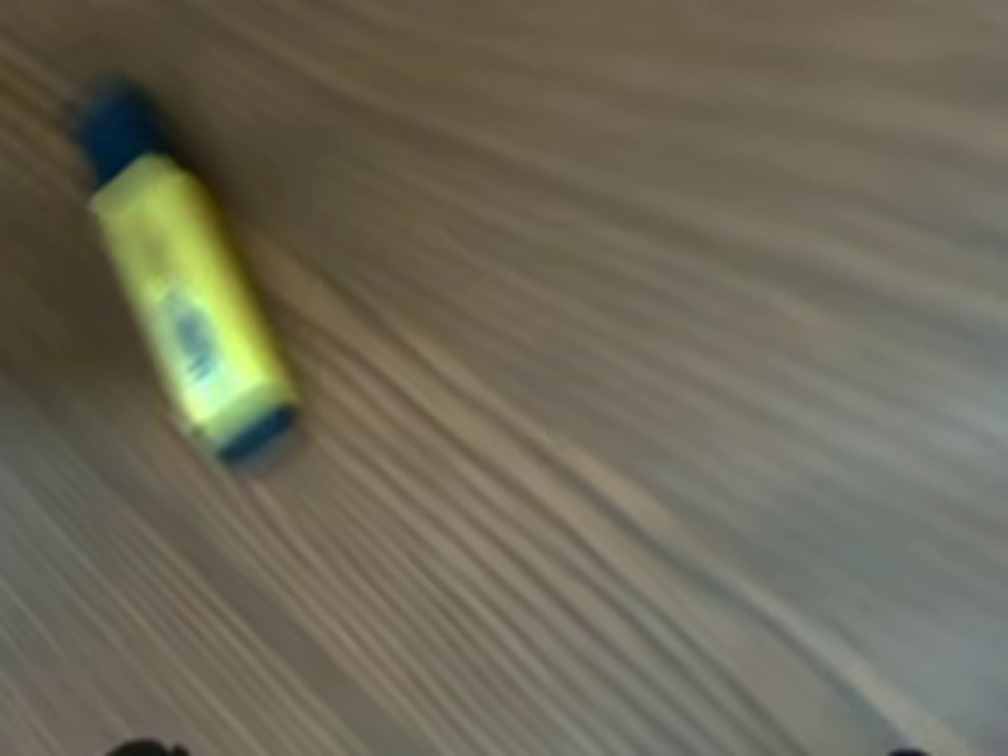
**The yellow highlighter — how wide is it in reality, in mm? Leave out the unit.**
29

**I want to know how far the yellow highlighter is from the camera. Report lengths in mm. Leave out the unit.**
283

